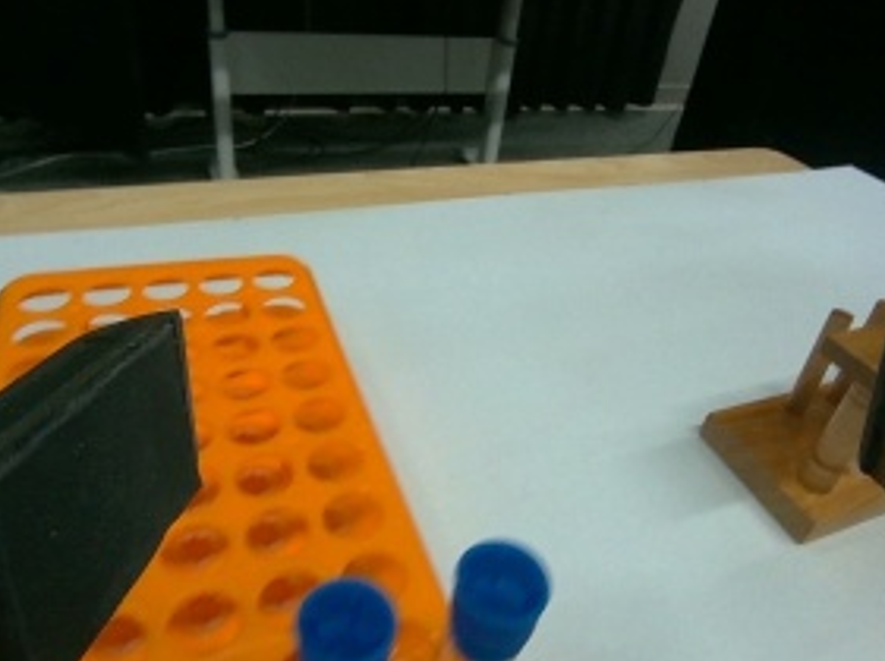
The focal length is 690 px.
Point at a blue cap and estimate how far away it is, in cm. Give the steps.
Position in the image: (502, 587)
Opposite edges: (455, 584), (534, 623)
Apparent size = √((534 − 455)² + (623 − 584)²) = 88 px
True size ≈ 1.4 cm
Depth = focal length × true size ÷ apparent size = 690 × 1.4 ÷ 88 = 11.0 cm
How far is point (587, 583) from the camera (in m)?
0.255
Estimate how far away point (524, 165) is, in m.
0.625
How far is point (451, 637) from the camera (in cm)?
12.1
